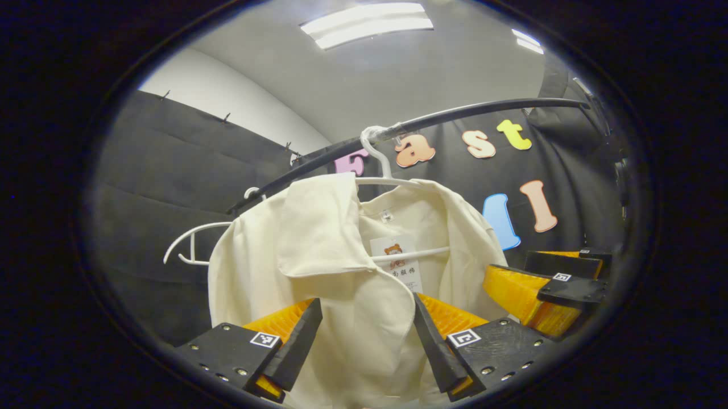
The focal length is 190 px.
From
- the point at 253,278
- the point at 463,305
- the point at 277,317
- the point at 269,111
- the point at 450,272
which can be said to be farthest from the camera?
the point at 269,111

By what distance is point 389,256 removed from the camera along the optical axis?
20.1 centimetres

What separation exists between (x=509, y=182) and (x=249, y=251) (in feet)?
3.18

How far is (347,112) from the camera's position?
232.3 cm

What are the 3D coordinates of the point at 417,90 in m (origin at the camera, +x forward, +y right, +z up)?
(1.821, 0.706, 1.717)

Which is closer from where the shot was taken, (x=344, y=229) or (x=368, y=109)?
(x=344, y=229)

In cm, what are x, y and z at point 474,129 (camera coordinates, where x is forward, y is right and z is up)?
(85.4, 66.7, 53.0)

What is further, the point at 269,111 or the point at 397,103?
the point at 397,103

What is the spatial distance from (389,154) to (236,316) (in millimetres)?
1117

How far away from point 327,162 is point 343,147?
0.137 feet

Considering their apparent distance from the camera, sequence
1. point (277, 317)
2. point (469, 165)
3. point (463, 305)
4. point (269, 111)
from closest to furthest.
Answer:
point (277, 317) → point (463, 305) → point (469, 165) → point (269, 111)

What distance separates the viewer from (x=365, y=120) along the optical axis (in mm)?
2501

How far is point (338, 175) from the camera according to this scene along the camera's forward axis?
0.641 feet

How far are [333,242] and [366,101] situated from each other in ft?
8.53

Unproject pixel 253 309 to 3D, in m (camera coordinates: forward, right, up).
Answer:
(0.108, -0.091, -0.097)

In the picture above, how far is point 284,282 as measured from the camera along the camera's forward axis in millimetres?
137

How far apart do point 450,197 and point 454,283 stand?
12.1 centimetres

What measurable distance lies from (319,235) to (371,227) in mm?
94

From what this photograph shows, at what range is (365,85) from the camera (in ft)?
5.99

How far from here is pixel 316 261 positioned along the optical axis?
5.24 inches

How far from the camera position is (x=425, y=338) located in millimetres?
82

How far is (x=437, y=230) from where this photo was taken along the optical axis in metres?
0.22

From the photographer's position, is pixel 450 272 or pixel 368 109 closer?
pixel 450 272
